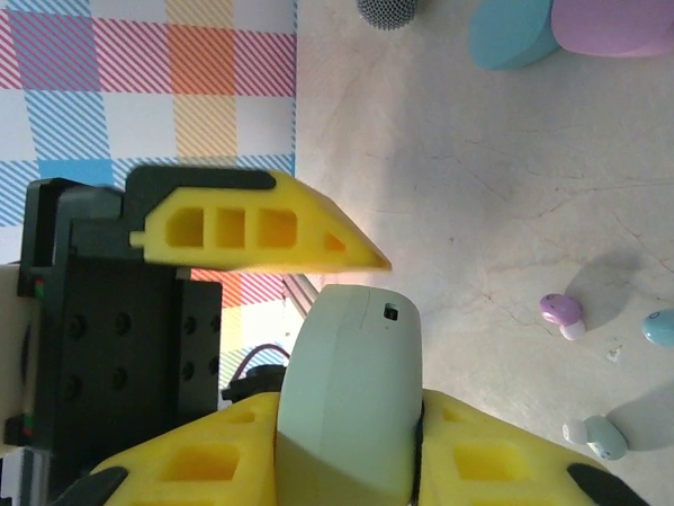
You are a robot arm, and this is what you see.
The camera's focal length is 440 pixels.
[INFO] the teal case at (513, 26) z-depth: 0.222 meters
[INFO] range to the purple case at (626, 14): 0.170 meters
[INFO] estimated depth of the surface at (347, 143): 0.478 meters
[INFO] closer to viewer the surface at (245, 101) vs the surface at (116, 0): The surface at (116, 0)
